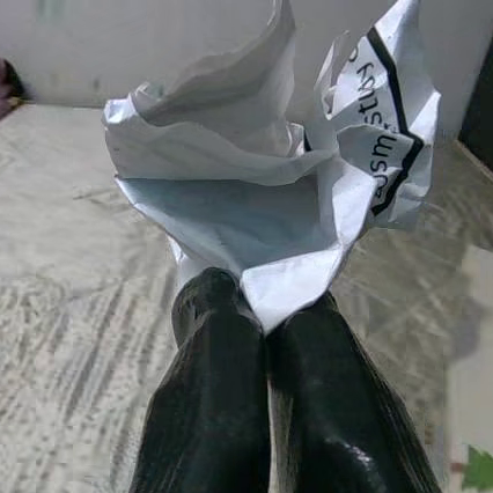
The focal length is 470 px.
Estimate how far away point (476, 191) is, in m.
1.02
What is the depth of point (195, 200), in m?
0.10
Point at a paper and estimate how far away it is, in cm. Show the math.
Position in the image: (258, 196)
Edge pixels: (166, 230), (426, 75)
Span in the image = sqrt((426 - 166)^2 + (230 - 75)^2) = 303 px
Real span ≈ 6.6 cm
Distance from the camera = focal length * real span / span in the image = 470 * 6.6 / 303 = 10.2 cm
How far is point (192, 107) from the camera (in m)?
0.10
